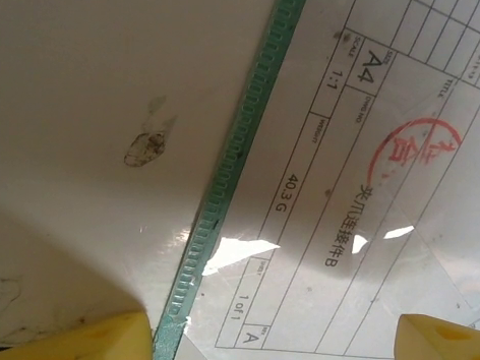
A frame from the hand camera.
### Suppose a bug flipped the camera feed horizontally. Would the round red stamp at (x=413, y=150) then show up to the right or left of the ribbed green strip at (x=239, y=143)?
left

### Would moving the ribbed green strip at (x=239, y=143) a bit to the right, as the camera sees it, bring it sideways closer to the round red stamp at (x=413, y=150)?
yes

